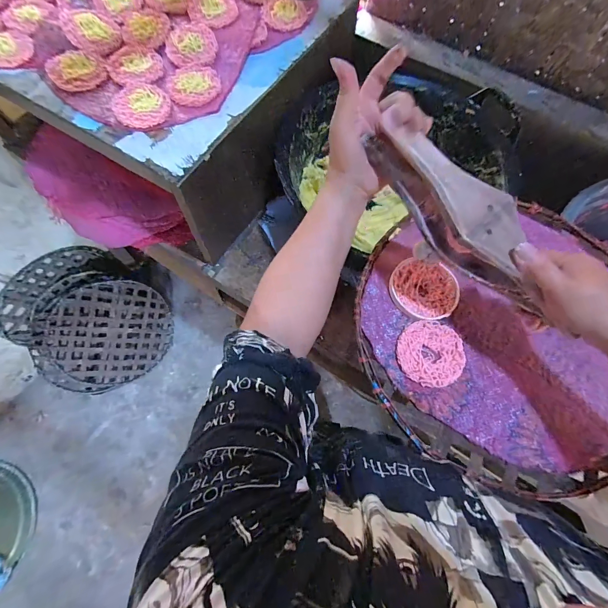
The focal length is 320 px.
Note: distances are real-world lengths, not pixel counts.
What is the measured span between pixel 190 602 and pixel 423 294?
14.45 inches

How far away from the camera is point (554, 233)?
0.466m

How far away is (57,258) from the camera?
107.8 centimetres

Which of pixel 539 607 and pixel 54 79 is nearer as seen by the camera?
pixel 539 607

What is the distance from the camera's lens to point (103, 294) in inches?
46.17

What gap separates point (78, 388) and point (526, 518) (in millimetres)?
1402

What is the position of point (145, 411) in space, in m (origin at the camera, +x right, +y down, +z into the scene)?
(-0.635, 0.430, 1.281)

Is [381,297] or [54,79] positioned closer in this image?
[381,297]

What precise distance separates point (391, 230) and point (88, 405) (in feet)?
4.458

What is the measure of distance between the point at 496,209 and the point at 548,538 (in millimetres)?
269

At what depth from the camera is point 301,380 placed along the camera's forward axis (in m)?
0.265

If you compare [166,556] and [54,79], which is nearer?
[166,556]

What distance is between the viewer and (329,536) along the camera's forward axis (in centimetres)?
17.7

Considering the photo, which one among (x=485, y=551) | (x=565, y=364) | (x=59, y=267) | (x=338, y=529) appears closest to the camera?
(x=338, y=529)

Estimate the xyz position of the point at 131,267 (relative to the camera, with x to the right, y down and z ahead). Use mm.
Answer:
(-690, -147, 1280)

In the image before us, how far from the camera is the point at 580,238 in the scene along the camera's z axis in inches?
18.03

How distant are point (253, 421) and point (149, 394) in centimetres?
125.4

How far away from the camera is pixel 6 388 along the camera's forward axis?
1.190 m

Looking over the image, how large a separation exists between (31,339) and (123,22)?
3.391 ft

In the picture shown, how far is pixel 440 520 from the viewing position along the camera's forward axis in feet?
0.780

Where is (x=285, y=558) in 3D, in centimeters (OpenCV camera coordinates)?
(-0.9, 12.5, 15.8)

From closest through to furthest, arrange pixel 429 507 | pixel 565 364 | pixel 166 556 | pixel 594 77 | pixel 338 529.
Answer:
pixel 166 556, pixel 338 529, pixel 429 507, pixel 565 364, pixel 594 77

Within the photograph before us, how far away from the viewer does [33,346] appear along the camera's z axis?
110.1cm
